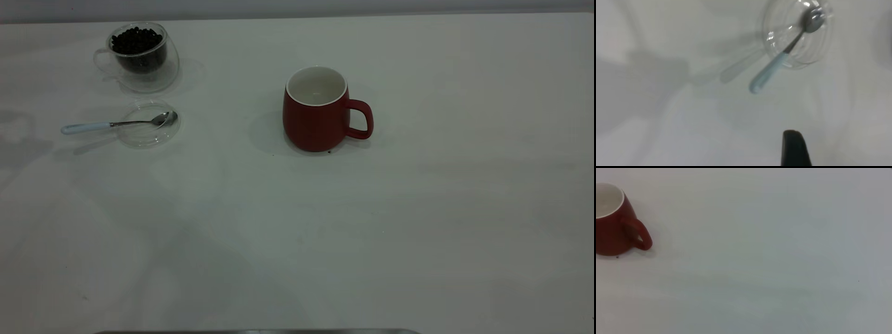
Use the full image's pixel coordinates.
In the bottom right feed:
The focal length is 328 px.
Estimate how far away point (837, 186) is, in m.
0.677
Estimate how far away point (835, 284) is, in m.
0.555
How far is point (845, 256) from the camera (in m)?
0.587
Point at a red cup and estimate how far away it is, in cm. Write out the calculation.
Pixel: (612, 222)
Opposite edges: (621, 189), (621, 254)
Span in the image = 254 − 189 = 65 px
Physical span ≈ 10.4 cm
Distance = focal length × physical span / span in the image = 328 × 10.4 / 65 = 52.5 cm
